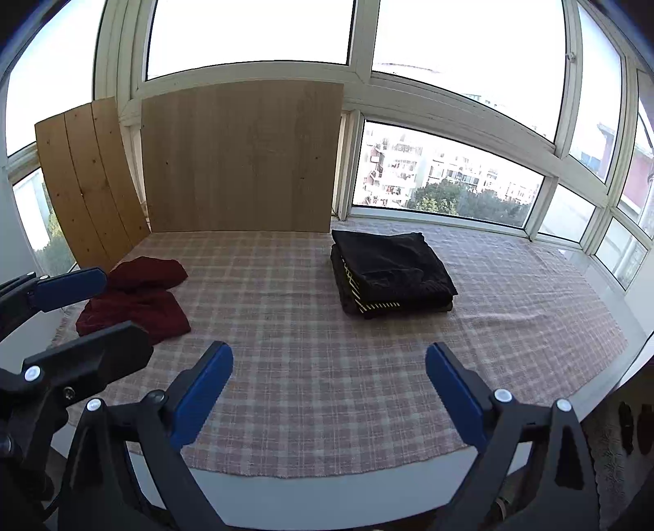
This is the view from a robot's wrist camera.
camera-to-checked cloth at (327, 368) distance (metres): 0.373
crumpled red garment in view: Yes
